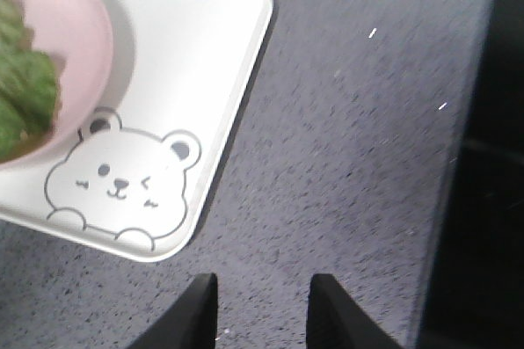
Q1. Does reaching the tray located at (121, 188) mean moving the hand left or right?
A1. left

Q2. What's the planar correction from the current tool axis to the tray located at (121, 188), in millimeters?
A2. 112 mm left and 46 mm down

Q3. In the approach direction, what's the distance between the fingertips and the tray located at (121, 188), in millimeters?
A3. ~224 mm

